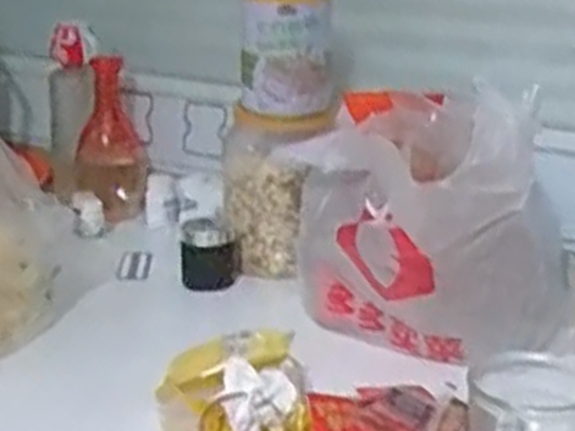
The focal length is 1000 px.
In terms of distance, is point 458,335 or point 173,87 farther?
point 173,87

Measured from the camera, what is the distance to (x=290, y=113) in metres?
1.08

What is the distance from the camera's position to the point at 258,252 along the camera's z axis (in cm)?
110.6

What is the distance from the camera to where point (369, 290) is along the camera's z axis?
92.5 centimetres

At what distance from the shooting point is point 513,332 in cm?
86.7

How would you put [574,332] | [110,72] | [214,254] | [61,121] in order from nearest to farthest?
1. [574,332]
2. [214,254]
3. [110,72]
4. [61,121]

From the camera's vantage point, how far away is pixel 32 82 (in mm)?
1497

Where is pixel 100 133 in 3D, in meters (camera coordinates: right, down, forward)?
(-0.238, -0.105, 1.290)

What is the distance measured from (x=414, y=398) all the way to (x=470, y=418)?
0.169 ft

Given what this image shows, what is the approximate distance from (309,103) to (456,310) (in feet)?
1.10

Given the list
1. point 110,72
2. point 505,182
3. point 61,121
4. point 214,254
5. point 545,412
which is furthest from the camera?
point 61,121

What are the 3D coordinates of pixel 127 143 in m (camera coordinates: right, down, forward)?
(-0.208, -0.094, 1.316)

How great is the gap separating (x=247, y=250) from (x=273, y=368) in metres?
0.31

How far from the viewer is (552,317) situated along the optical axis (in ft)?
2.93

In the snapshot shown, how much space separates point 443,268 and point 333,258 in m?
0.16

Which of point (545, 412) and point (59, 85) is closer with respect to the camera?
point (545, 412)

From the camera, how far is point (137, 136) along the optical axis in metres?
1.32

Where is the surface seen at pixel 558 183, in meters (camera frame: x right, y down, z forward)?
(0.301, -0.035, 1.093)

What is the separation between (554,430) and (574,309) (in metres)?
0.25

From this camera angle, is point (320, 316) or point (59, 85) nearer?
point (320, 316)

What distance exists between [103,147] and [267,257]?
0.30 metres

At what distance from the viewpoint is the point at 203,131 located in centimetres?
131.6

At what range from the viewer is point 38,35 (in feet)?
4.88
